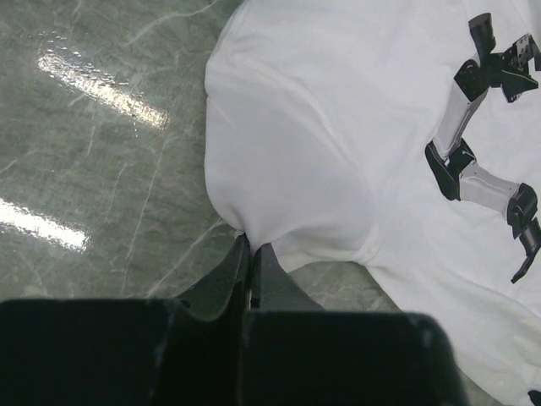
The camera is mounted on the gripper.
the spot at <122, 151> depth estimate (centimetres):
23.6
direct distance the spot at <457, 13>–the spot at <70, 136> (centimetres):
37.5
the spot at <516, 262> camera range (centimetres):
41.3
